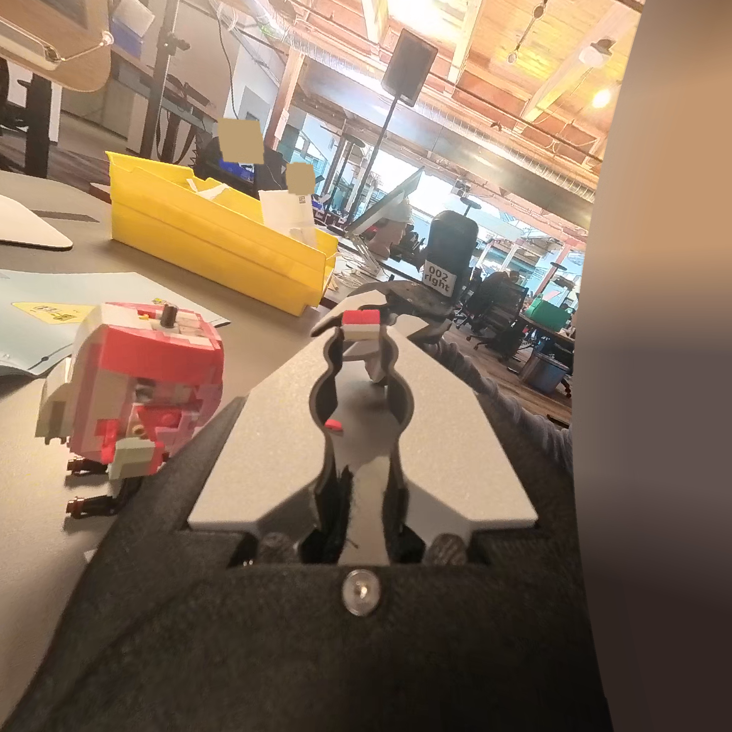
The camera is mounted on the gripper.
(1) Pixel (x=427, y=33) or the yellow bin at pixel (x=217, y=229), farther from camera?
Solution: Pixel (x=427, y=33)
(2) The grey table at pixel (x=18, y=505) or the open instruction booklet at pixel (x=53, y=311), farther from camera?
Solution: The open instruction booklet
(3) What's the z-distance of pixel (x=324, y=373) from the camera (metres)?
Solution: Approx. 0.104 metres
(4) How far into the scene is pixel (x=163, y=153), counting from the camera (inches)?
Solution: Approx. 104.0 inches
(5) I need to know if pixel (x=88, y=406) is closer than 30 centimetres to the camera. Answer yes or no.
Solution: Yes
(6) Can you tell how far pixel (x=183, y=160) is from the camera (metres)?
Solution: Approx. 3.131 metres
